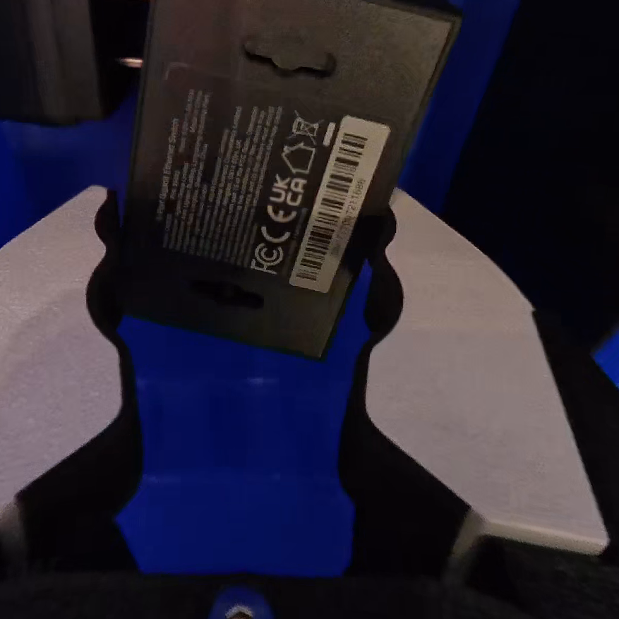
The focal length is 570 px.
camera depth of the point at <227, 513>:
0.15 meters
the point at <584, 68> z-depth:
0.11 meters
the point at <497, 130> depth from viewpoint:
0.14 meters
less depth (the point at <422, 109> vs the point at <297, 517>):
the point at <422, 109>
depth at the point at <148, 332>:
0.17 meters
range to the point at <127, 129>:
0.15 meters
